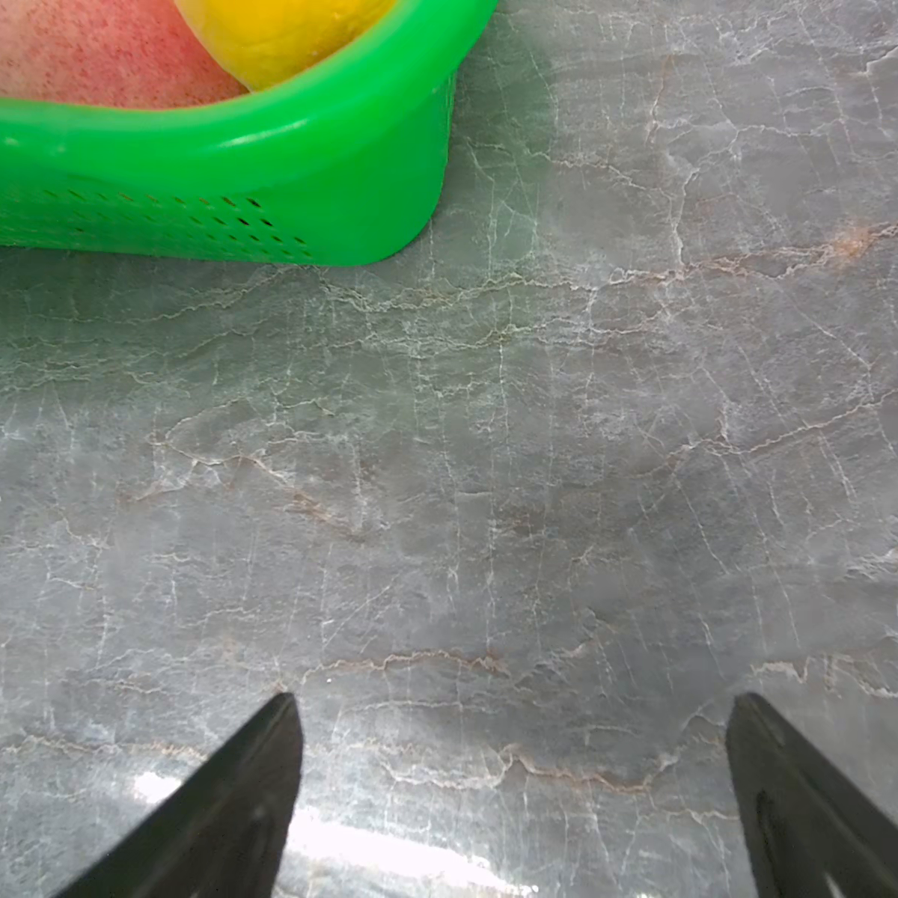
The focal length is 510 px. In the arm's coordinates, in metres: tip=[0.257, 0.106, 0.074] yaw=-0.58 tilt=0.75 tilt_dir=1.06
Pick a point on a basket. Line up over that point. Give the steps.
Basket: pixel (296, 173)
Going straight down, the gripper lands at: (524, 675)
Offset right in the picture ~ -0.042 m
Offset up in the picture ~ 0.098 m
Picture right, in the arm's axes = (cos(yaw), sin(yaw)) = (cos(-0.58), sin(-0.58)) = (0.836, -0.548)
Picture up, in the arm's axes = (-sin(yaw), cos(yaw)) = (0.548, 0.836)
Move = offset right * picture right + offset up * picture up = -0.042 * (0.836, -0.548) + 0.098 * (0.548, 0.836) = (0.019, 0.105) m
Goal = tip + move = (0.257, 0.106) + (0.019, 0.105) = (0.276, 0.211) m
Length of the move = sqrt(0.019**2 + 0.105**2) = 0.107 m
Already lined up (within 0.02 m)? 0.107 >= 0.02, so no
